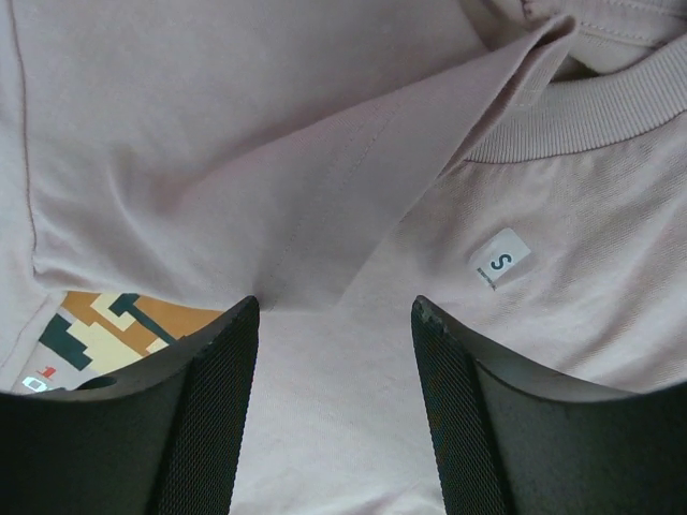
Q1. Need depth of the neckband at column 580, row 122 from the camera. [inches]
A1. 4.7 in or so.

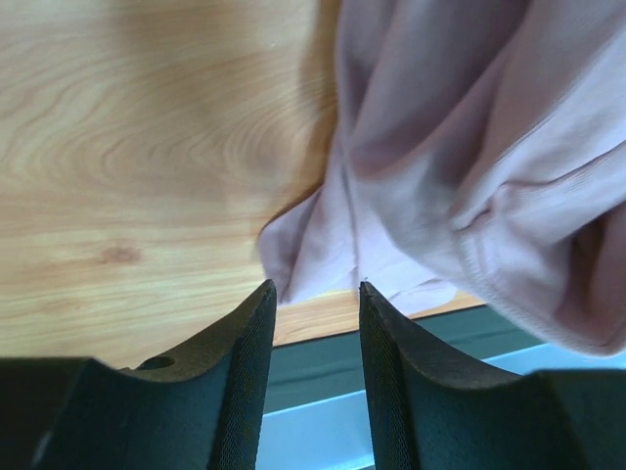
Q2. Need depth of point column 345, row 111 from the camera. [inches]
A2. 5.2 in or so.

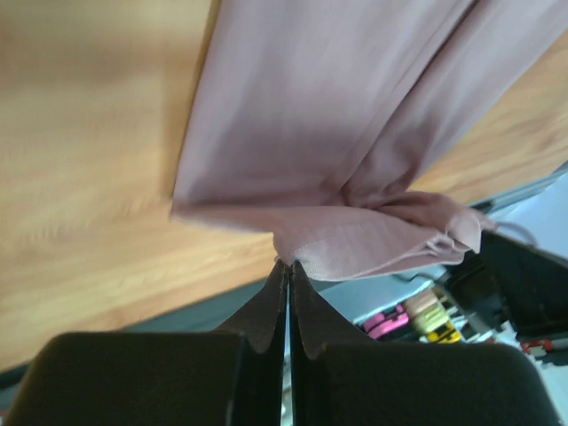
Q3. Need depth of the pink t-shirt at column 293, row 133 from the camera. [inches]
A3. 8.0 in or so.

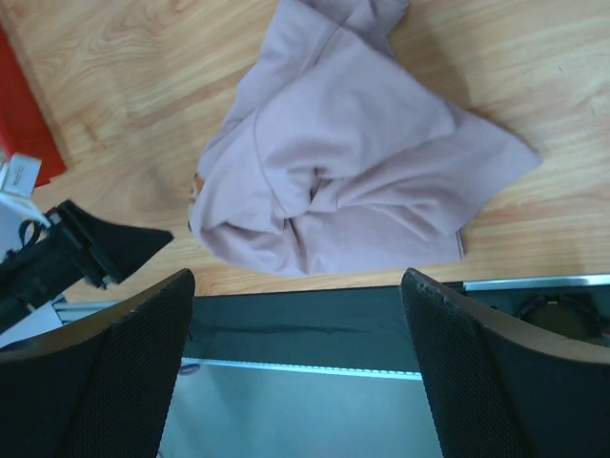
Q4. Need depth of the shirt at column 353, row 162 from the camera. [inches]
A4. 13.3 in or so.

